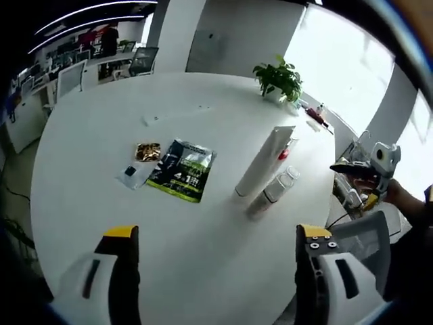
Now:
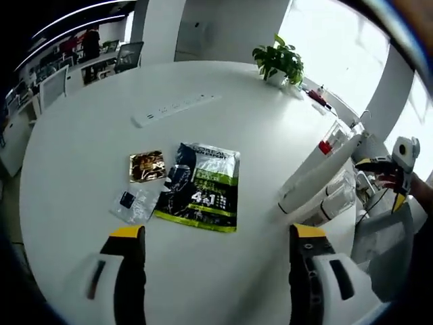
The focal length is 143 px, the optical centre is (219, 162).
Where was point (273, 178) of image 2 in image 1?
[241, 173]
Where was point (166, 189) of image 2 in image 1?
[158, 168]
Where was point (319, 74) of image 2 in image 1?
[323, 93]
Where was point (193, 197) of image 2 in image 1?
[175, 175]
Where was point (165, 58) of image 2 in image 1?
[177, 66]
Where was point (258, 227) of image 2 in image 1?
[219, 204]
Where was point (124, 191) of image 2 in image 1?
[129, 165]
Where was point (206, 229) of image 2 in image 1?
[178, 197]
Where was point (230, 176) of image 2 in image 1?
[205, 166]
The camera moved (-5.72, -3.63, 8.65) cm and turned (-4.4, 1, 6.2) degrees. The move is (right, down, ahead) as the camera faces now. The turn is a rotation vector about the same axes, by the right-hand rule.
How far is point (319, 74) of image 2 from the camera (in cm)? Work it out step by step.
In image 1: (323, 93)
Lens distortion: too large to triangulate
Depth by eye ≈ 148.7 cm
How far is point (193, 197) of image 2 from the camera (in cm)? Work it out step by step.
In image 1: (175, 175)
Lens distortion: small
Corrected for the turn = (175, 175) rotated by (4.4, -1, -6.2) degrees = (174, 169)
Parallax in y = 169 - 197 = -28 px
Pixels from centre = 169 - 162 = 7 px
Depth = (focal length · move down - pixels from centre · move ahead) / parallax = (143 · (-3.63) - 7 · 8.65) / (-28) = (-519.09 - 60.55) / (-28) = -579.64 / (-28) = 20.7 cm
